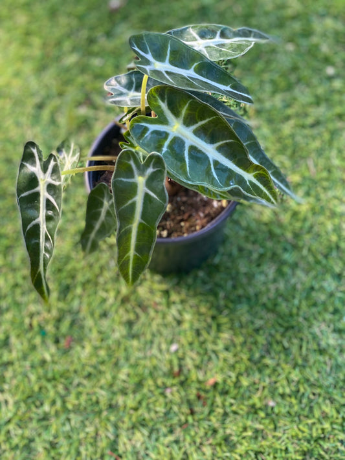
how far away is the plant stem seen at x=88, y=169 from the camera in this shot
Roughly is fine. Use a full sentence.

In this image, the depth of the plant stem seen at x=88, y=169 is roughly 48 cm.

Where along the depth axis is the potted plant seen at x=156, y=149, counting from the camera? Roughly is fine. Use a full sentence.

Looking through the camera, the potted plant seen at x=156, y=149 is about 45 cm away.

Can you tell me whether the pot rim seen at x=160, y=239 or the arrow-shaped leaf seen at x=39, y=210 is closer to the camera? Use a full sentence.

The pot rim seen at x=160, y=239 and the arrow-shaped leaf seen at x=39, y=210 differ in depth, and the closer of them is the arrow-shaped leaf.

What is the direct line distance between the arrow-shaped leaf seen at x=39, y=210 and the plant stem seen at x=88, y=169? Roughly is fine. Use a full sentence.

The distance separating the arrow-shaped leaf seen at x=39, y=210 and the plant stem seen at x=88, y=169 is roughly 5 cm.

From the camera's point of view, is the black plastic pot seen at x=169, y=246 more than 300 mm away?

yes

